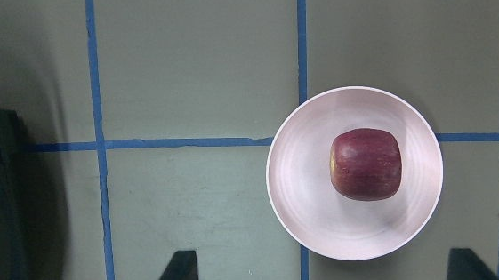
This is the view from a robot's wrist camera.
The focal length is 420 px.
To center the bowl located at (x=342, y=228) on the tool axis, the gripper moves 0.04 m to the right and 0.11 m down.
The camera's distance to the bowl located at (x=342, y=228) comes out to 0.50 m.
